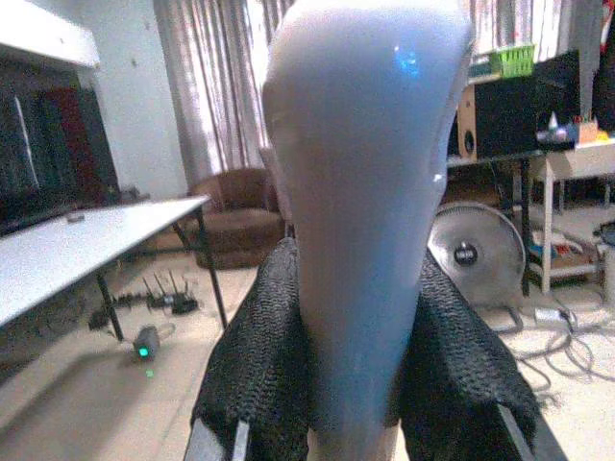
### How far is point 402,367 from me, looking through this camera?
~6.6 cm

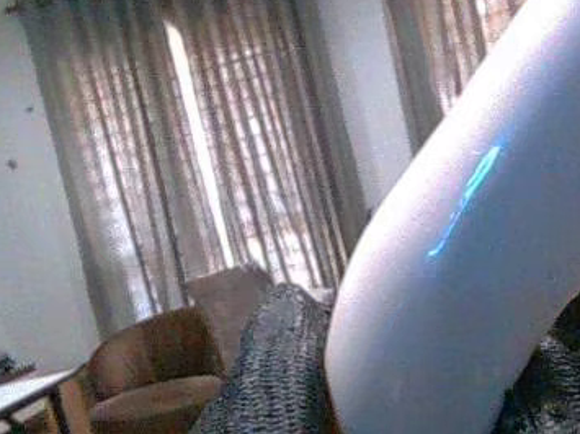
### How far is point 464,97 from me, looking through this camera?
~6.9 cm

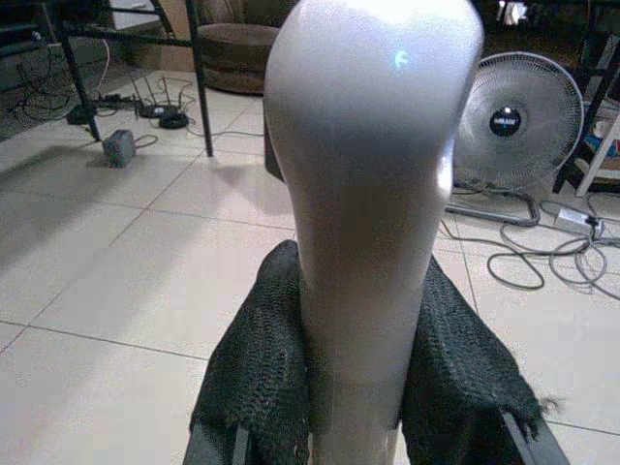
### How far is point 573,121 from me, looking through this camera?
~113.3 cm

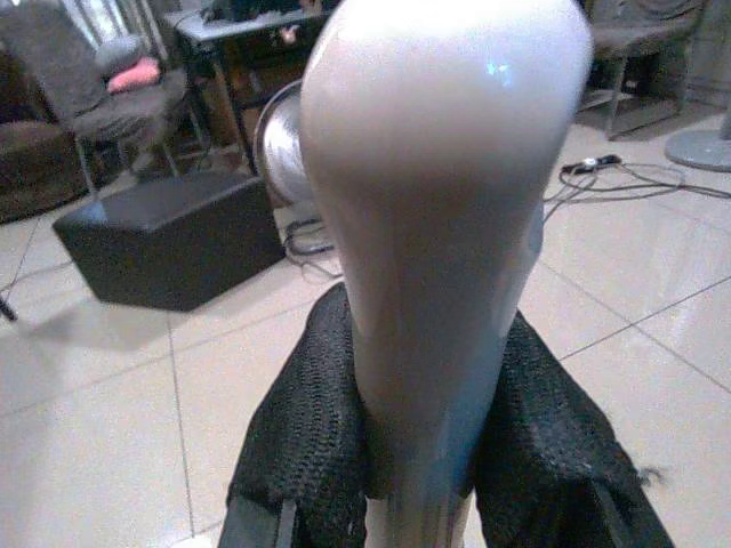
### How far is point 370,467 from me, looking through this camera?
~6.6 cm

